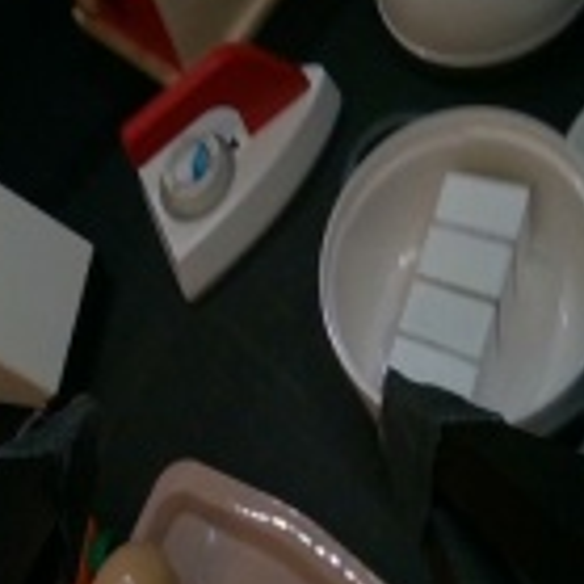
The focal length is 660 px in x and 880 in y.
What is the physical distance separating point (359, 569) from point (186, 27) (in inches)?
10.16

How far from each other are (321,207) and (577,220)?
0.124 metres

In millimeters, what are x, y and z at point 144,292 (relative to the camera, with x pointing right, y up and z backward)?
(-84, 0, -370)

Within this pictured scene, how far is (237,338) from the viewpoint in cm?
34.1

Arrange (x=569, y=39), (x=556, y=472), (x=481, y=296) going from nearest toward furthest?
(x=556, y=472)
(x=481, y=296)
(x=569, y=39)

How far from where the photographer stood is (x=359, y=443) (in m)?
0.301

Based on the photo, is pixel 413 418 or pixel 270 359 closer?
pixel 413 418

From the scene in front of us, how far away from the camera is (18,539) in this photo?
0.091 metres

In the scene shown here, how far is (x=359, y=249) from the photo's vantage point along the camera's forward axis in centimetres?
30.7

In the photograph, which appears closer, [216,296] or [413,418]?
[413,418]

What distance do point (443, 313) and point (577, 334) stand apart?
0.171 feet

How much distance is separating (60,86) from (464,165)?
0.985ft

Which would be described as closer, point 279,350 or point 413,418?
point 413,418

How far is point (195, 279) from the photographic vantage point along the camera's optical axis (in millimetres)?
354

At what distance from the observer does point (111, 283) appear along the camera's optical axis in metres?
0.381

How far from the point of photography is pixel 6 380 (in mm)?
345

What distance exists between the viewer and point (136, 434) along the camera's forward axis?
33.5cm

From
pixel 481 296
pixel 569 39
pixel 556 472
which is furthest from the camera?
pixel 569 39

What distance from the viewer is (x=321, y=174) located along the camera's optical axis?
14.46 inches

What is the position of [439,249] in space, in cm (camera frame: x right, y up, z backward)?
(6.2, 1.3, -29.3)

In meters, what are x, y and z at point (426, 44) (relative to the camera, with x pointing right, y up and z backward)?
(0.070, 0.099, -0.367)

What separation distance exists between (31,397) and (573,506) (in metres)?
0.321

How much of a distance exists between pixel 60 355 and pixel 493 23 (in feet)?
0.850
